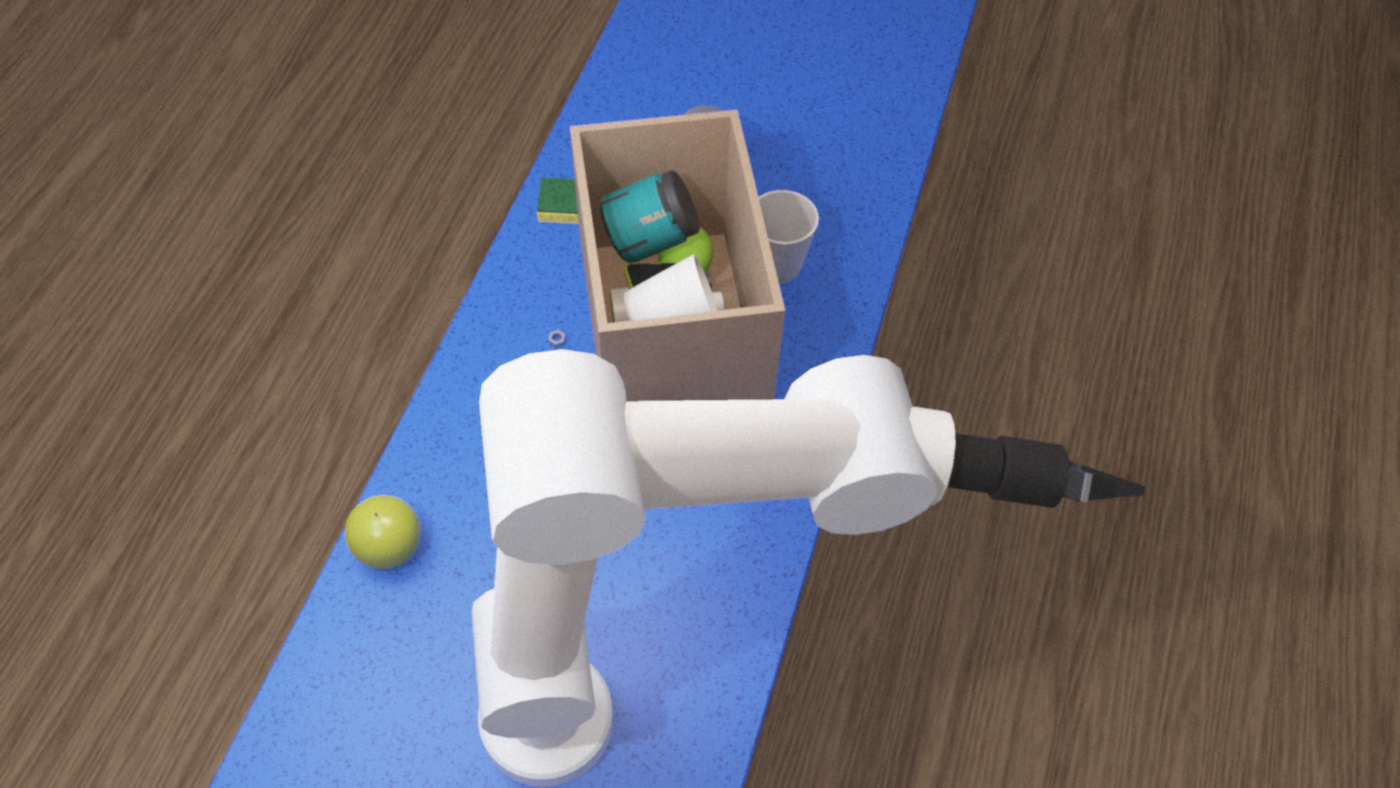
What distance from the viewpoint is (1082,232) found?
8.717 ft

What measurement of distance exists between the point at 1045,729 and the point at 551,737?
1.086m

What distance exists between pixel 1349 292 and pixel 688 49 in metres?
1.502

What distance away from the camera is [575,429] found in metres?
0.870

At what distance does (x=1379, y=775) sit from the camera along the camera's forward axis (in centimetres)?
206.1

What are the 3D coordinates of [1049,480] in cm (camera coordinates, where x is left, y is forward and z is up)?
(-29.3, 108.8, -7.3)

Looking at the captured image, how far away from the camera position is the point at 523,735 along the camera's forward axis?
1.218 meters

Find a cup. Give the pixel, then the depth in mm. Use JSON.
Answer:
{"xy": [787, 226], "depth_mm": 1686}

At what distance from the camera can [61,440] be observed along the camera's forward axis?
7.700 feet

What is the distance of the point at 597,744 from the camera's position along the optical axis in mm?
1319

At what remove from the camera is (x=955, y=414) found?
2.413 metres

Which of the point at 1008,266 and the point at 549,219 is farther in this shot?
the point at 1008,266

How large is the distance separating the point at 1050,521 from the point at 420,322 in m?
1.232

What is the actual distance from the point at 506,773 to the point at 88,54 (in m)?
2.253

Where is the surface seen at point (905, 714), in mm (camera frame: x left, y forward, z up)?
(-332, 2100, -519)

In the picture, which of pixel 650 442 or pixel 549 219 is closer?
pixel 650 442

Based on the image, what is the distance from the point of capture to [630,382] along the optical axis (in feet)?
4.788

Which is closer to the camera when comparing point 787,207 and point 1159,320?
point 787,207
